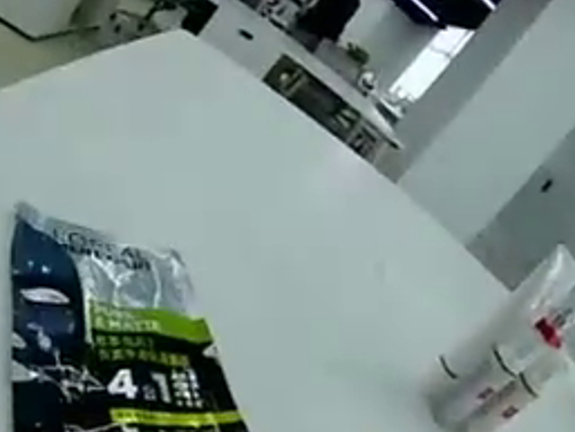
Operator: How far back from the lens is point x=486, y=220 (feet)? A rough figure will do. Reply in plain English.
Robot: Point x=486, y=220 appears at a camera distance of 10 ft.
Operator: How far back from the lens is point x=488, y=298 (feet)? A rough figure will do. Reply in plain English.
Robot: Point x=488, y=298 appears at a camera distance of 3 ft.
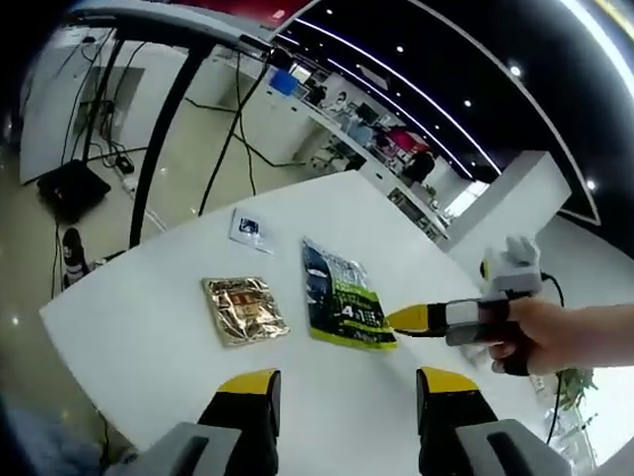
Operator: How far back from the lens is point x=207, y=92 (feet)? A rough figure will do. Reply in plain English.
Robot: Point x=207, y=92 appears at a camera distance of 9 ft.
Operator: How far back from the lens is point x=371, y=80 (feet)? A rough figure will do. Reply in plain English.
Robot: Point x=371, y=80 appears at a camera distance of 16 ft.
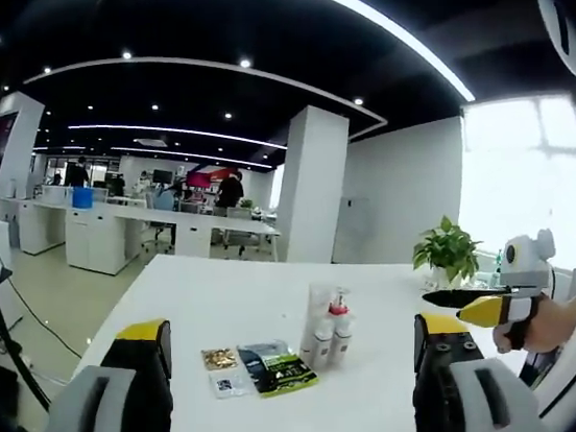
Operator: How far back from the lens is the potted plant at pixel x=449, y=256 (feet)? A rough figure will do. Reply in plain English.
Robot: The potted plant at pixel x=449, y=256 appears at a camera distance of 3 ft.
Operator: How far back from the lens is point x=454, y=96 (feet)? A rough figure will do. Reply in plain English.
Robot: Point x=454, y=96 appears at a camera distance of 6 ft.
